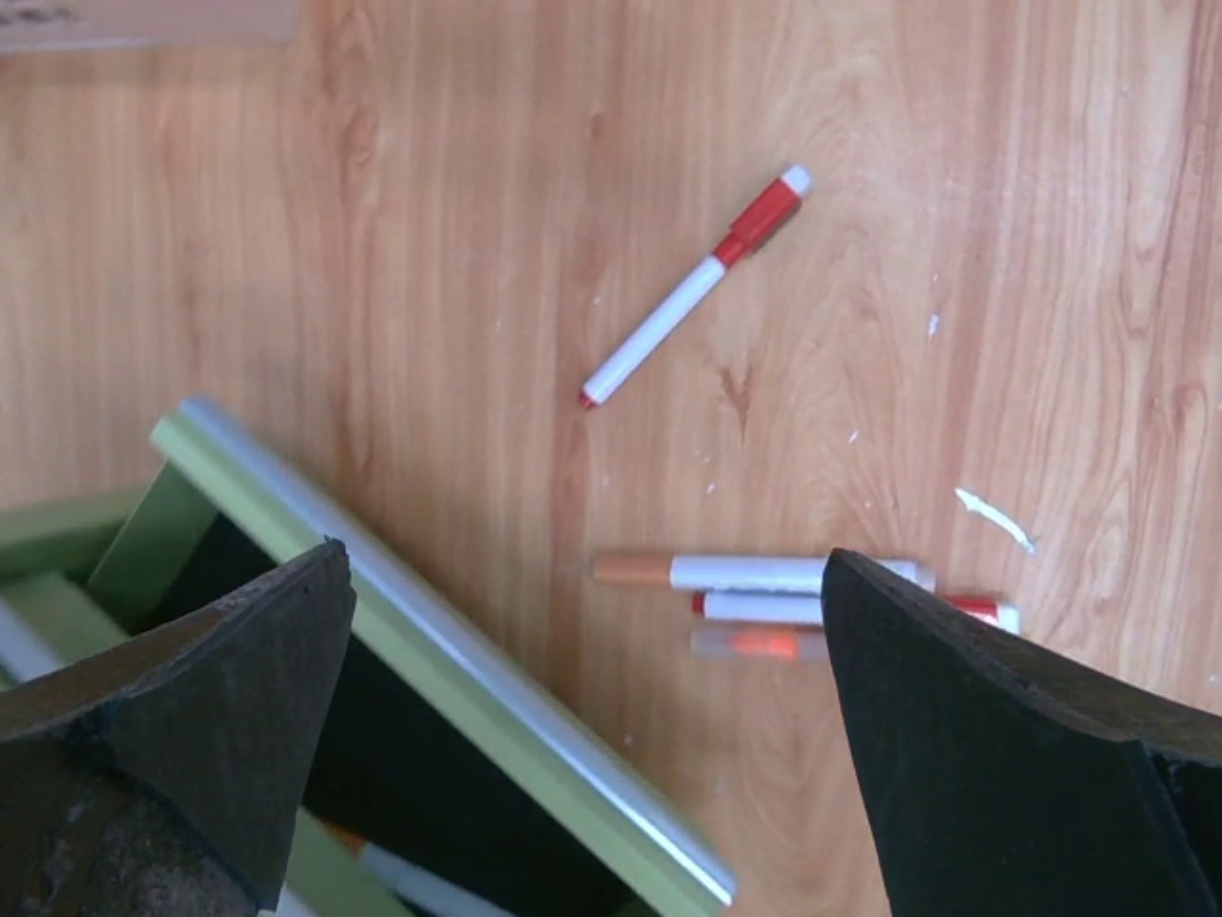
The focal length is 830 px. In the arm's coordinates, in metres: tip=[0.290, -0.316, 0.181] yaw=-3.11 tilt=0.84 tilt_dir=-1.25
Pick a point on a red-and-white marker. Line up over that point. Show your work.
Red-and-white marker: at (778, 201)
Going straight down, the gripper lands at: (722, 475)
Gap right in the image ≈ 0.019 m
Gap up in the image ≈ 0.095 m
Image right, in the arm's axes = (cos(yaw), sin(yaw)) = (cos(-3.11), sin(-3.11)) = (-1.000, -0.032)
Image up, in the arm's axes = (-sin(yaw), cos(yaw)) = (0.032, -1.000)
Move = gap right × image right + gap up × image up = 0.019 × (-1.000, -0.032) + 0.095 × (0.032, -1.000) = (-0.016, -0.096) m
New position = tip + move = (0.290, -0.316) + (-0.016, -0.096) = (0.274, -0.412) m
Length of the move = √((-0.016)² + (-0.096)²) = 0.097 m
Lined up already (within 0.02 m)? 0.097 ≥ 0.02, so no
